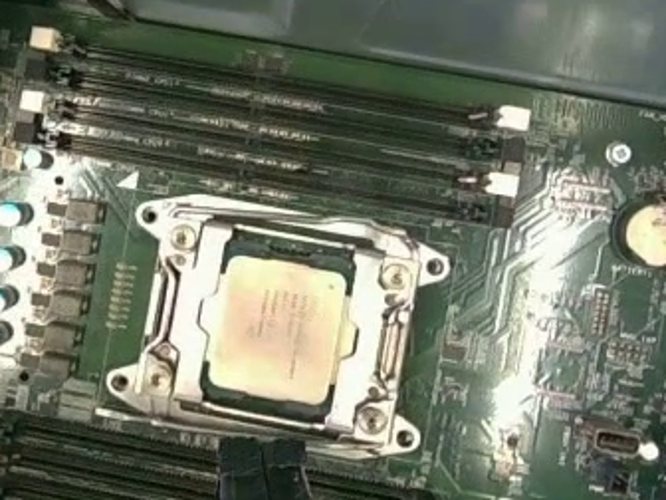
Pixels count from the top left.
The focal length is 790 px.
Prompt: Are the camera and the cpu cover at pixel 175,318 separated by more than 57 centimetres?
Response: No.

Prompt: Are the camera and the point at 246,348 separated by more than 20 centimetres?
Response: Yes.

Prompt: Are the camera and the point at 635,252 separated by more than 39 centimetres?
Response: No.

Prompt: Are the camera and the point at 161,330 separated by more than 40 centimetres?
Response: No.

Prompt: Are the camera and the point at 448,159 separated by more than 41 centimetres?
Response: No.

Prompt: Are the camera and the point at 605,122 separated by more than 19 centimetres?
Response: Yes.

